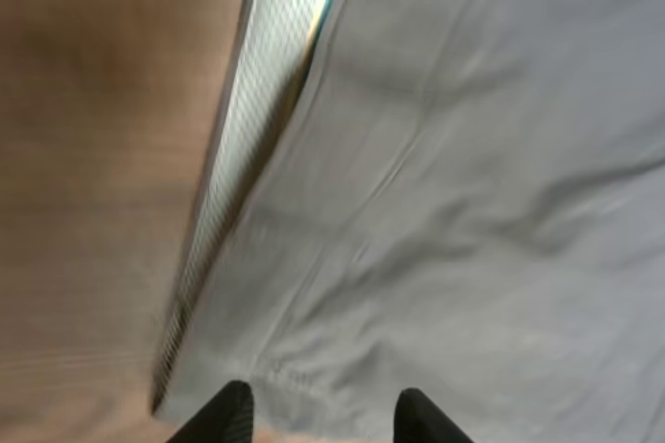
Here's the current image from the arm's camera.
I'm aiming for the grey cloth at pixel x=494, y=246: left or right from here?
Right.
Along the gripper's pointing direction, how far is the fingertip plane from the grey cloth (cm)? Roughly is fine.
About 10 centimetres.
